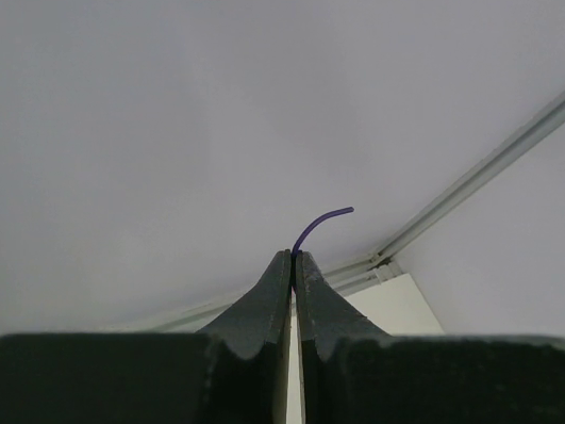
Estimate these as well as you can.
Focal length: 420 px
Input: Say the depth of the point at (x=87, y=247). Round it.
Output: 36 centimeters
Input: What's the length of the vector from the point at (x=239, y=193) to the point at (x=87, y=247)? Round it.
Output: 14 centimeters
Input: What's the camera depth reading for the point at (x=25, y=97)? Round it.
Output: 21 centimeters
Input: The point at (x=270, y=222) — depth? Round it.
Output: 49 centimeters
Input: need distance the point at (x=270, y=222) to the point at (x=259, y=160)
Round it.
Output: 14 centimeters
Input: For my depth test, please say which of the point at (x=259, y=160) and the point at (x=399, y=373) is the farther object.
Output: The point at (x=259, y=160)
